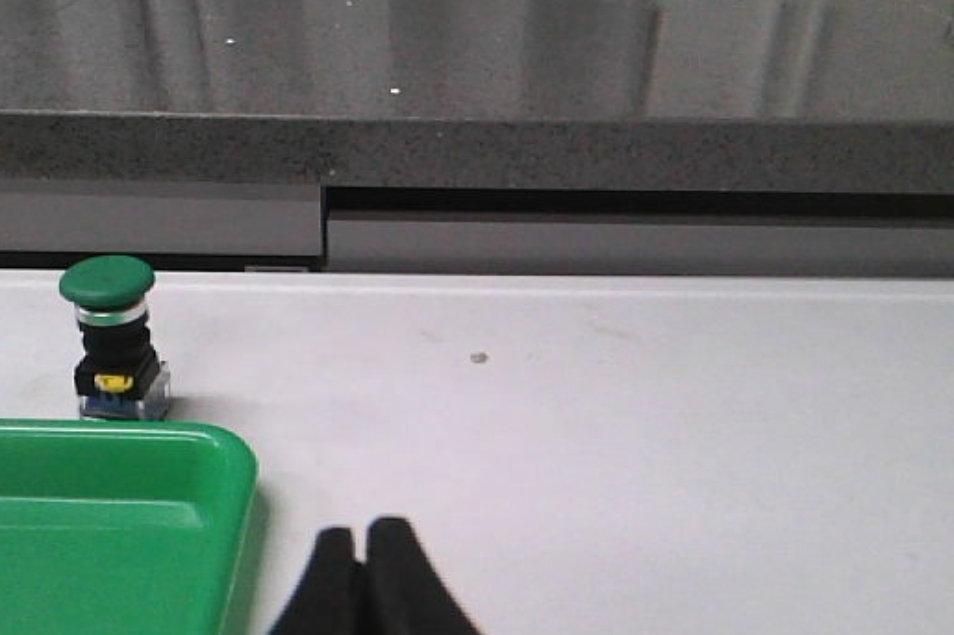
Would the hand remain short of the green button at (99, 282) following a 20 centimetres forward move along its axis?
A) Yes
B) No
A) Yes
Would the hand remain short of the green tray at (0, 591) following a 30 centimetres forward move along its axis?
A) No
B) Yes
A) No
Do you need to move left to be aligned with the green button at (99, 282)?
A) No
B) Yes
B) Yes
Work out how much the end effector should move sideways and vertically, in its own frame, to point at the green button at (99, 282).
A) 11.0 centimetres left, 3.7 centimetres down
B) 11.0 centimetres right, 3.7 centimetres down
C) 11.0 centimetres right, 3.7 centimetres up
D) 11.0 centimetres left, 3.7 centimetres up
A) 11.0 centimetres left, 3.7 centimetres down
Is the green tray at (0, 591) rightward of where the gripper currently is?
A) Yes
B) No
B) No
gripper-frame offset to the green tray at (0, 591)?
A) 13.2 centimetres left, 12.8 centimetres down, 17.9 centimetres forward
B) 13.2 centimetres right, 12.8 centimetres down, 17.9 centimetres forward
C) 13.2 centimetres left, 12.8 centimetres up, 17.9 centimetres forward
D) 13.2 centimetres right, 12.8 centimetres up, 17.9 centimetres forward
A) 13.2 centimetres left, 12.8 centimetres down, 17.9 centimetres forward
